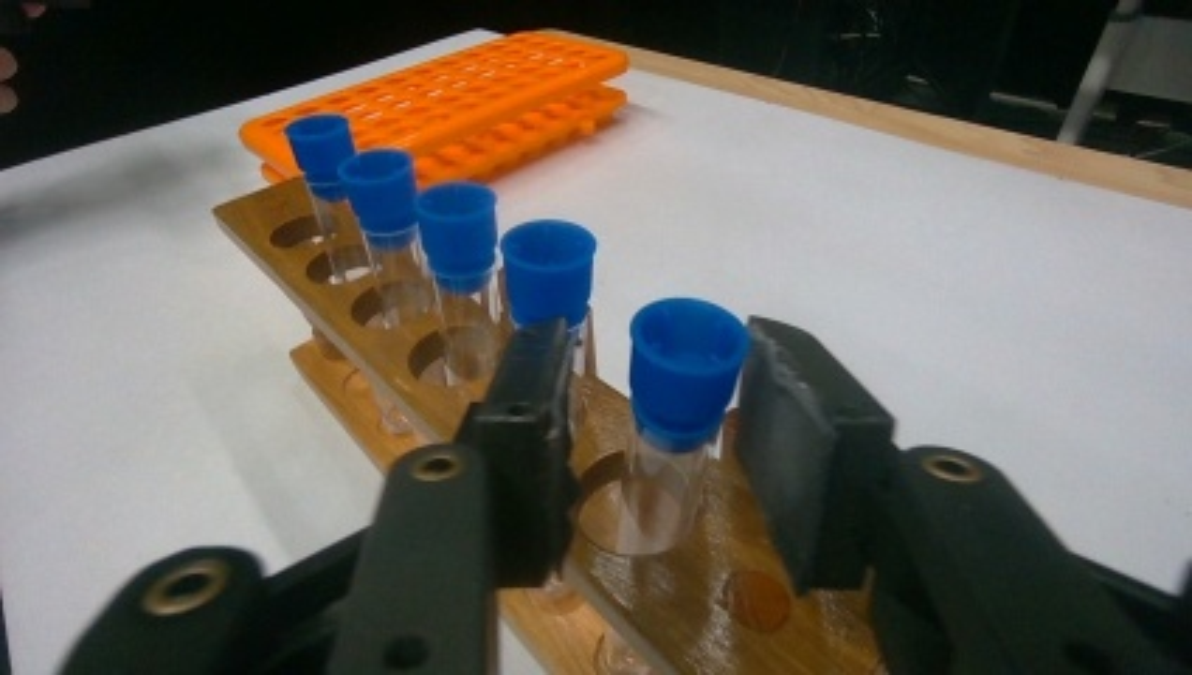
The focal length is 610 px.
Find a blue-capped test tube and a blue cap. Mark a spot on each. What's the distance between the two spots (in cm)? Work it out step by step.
Blue-capped test tube: pixel (456, 203), depth ≈ 12.8 cm
Blue cap: pixel (690, 336), depth ≈ 8.1 cm
Gap in the image plane ≈ 5.0 cm
Depth gap = 12.8 − 8.1 = 4.7 cm
Distance = √(gap in the image plane² + depth gap²) = √(5.0² + 4.7²) = 6.9 cm
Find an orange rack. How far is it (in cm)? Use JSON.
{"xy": [484, 105], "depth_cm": 38.1}
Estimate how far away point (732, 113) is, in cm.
45.8
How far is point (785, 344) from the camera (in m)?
0.087
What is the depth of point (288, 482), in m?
0.230
